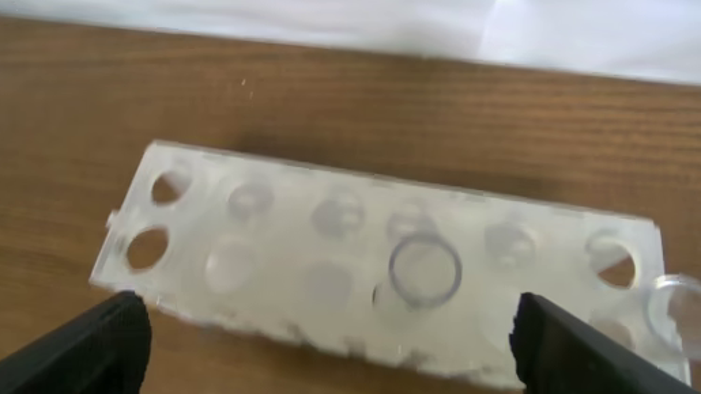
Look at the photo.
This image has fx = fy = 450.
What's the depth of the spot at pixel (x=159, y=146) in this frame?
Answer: 16.6 centimetres.
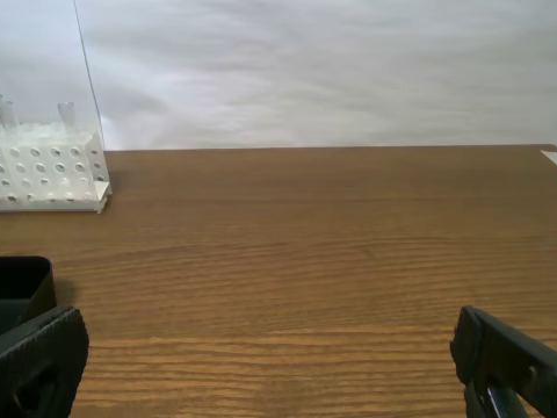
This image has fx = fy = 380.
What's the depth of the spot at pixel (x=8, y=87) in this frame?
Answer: 54.8 centimetres.
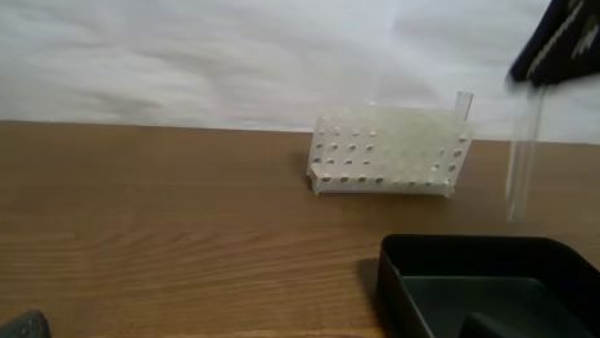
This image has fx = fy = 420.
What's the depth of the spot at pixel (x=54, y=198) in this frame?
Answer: 41.1 centimetres.
